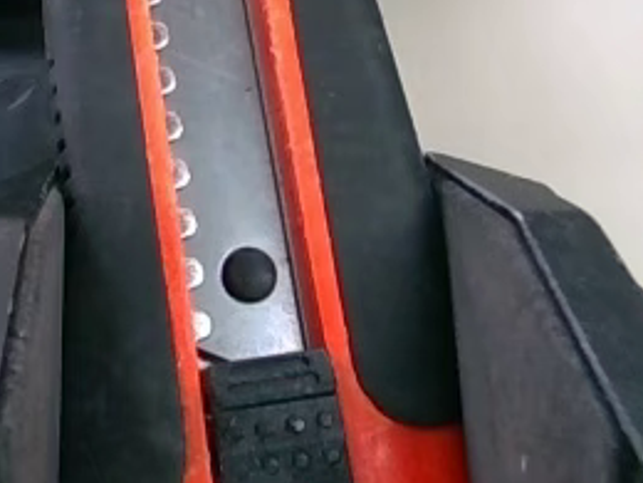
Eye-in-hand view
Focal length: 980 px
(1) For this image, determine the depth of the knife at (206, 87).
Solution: ~0.105 meters.
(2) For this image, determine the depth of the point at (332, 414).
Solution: ~0.091 meters.
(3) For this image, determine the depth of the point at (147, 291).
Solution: ~0.092 meters.
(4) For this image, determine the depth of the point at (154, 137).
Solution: ~0.098 meters.
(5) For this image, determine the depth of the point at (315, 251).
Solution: ~0.098 meters.
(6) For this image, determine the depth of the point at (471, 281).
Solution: ~0.090 meters.
